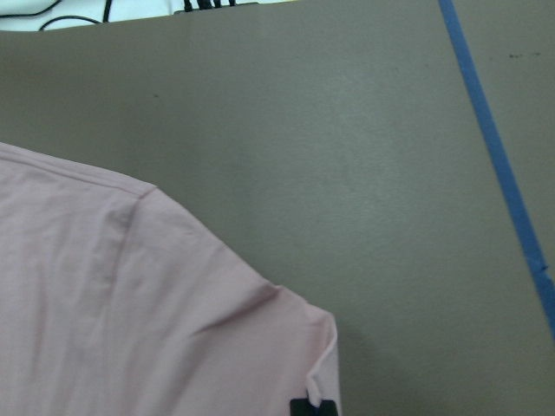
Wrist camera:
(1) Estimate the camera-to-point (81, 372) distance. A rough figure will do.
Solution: 0.21 m
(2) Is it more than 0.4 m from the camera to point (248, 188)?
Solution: no
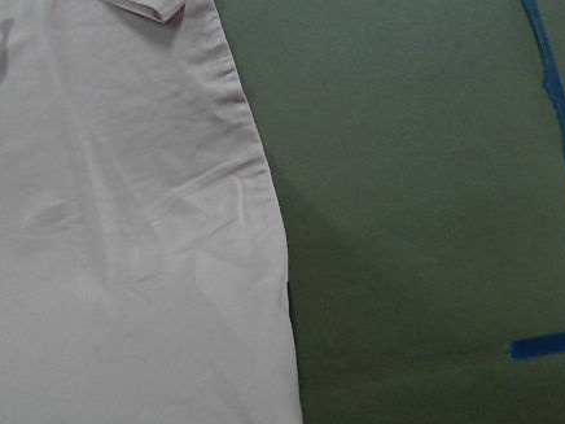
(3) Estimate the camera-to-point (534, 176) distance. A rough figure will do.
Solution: 0.34 m
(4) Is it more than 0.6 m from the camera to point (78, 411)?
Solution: no
